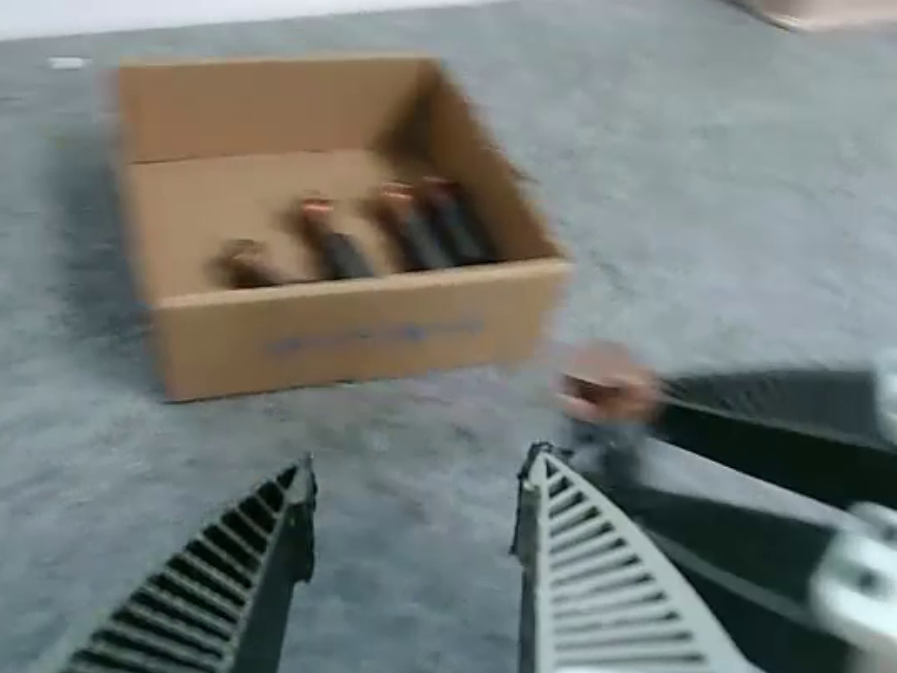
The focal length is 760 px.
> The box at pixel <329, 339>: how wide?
Approximately 15.8cm.
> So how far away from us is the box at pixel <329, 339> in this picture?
Approximately 27.3cm.
